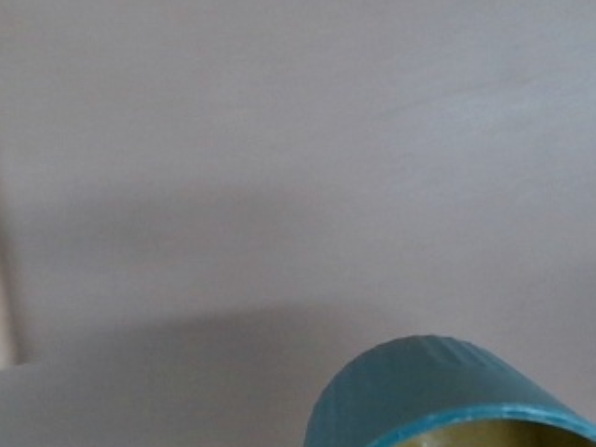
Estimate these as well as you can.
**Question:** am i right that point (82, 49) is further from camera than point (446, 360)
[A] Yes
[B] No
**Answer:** A

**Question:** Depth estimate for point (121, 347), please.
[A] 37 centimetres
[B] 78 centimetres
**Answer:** A

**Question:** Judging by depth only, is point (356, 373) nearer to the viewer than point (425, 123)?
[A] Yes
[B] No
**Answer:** A

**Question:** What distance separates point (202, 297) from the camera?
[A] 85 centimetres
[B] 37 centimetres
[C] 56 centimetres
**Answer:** B

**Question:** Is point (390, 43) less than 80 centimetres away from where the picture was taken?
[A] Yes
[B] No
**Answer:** A

